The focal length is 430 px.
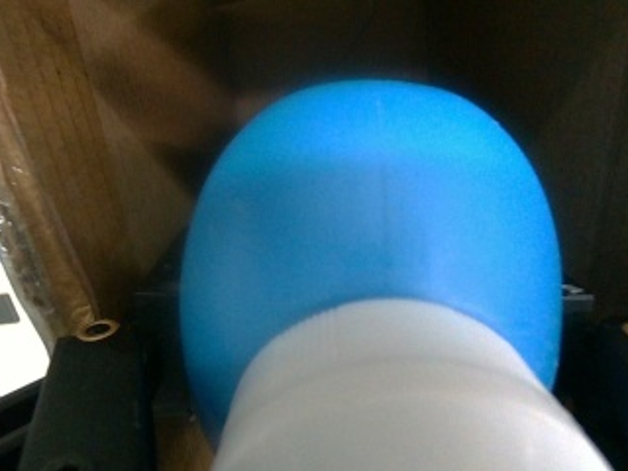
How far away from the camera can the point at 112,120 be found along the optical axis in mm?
77

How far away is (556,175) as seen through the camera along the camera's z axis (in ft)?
0.339

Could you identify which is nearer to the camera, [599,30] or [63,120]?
[63,120]

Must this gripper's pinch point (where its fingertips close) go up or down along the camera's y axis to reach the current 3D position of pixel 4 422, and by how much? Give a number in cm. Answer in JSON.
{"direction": "down", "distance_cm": 2.4}

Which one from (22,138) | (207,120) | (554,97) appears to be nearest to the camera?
(22,138)

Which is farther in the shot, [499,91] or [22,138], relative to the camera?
[499,91]

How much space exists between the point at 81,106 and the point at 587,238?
9.2 cm

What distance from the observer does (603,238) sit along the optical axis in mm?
78

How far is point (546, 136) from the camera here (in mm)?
107

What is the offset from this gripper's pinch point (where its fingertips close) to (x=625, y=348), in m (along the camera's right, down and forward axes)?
(0.043, 0.010, -0.046)

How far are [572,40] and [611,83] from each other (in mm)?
16

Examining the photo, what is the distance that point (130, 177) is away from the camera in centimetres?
7.3

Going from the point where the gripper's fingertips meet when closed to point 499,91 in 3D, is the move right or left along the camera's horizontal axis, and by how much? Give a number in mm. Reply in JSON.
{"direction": "right", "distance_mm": 43}

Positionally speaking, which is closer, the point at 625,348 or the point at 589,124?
the point at 625,348

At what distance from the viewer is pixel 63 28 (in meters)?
0.063

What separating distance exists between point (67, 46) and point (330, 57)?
14.7 centimetres

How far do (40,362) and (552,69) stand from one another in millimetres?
316

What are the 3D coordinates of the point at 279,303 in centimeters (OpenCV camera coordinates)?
(-0.6, 1.1, 6.8)

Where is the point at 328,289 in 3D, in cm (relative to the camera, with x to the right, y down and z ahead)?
(0.2, 0.8, 6.7)

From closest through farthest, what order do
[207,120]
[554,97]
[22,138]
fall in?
1. [22,138]
2. [554,97]
3. [207,120]

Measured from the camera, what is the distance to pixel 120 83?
3.20 inches

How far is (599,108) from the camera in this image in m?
0.088

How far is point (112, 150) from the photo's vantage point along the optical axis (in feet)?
0.256

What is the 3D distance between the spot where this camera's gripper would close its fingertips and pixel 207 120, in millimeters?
67

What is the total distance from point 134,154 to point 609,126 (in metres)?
0.091

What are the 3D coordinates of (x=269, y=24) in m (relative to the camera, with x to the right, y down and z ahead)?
(-0.020, -0.093, 0.187)

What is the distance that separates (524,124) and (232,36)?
13.6cm
